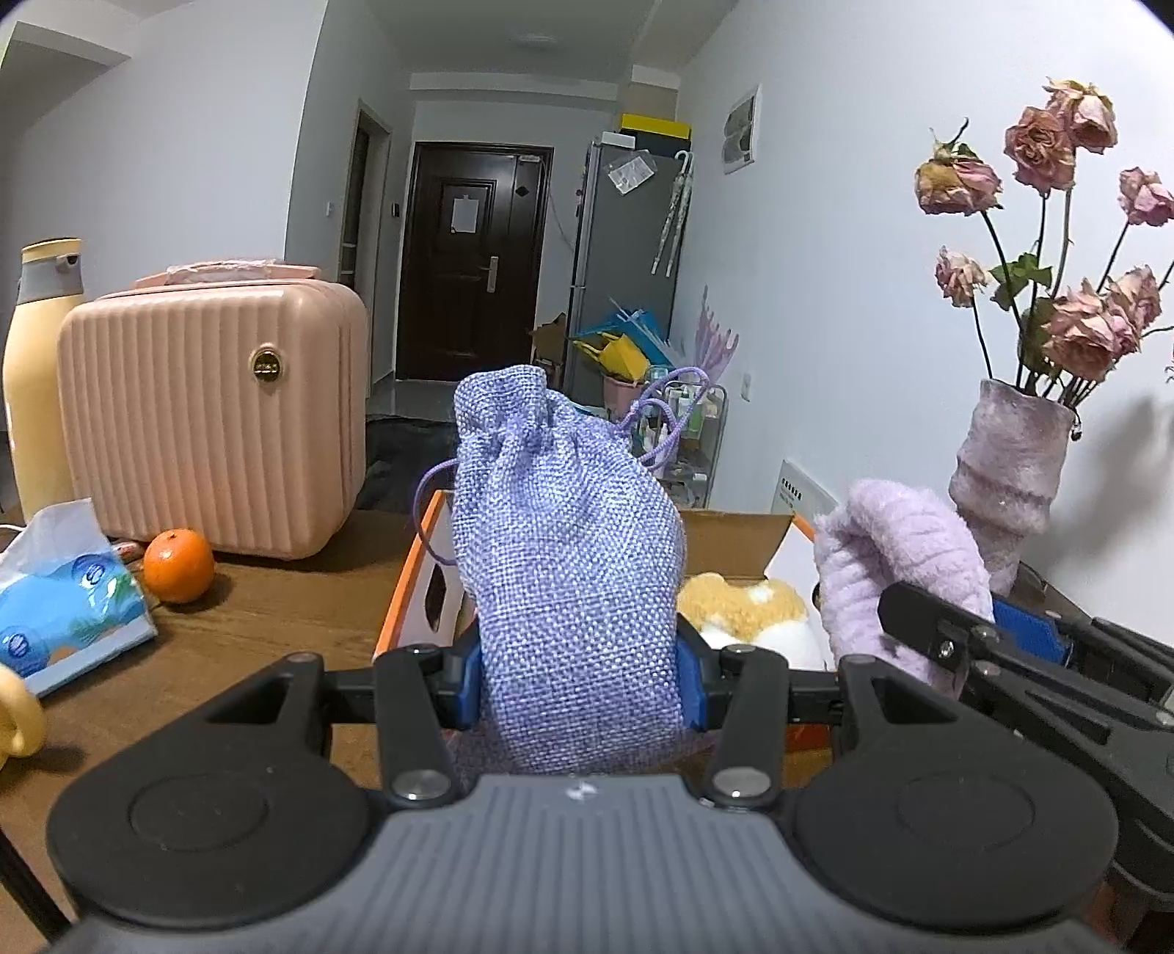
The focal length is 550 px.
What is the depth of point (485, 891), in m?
0.042
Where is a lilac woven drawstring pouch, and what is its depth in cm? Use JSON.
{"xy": [569, 541], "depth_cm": 13.5}
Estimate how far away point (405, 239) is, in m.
4.092
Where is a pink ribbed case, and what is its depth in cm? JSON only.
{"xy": [181, 425], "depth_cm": 35.5}
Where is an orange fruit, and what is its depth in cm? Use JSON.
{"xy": [177, 561], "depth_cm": 32.8}
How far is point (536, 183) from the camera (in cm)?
403.1
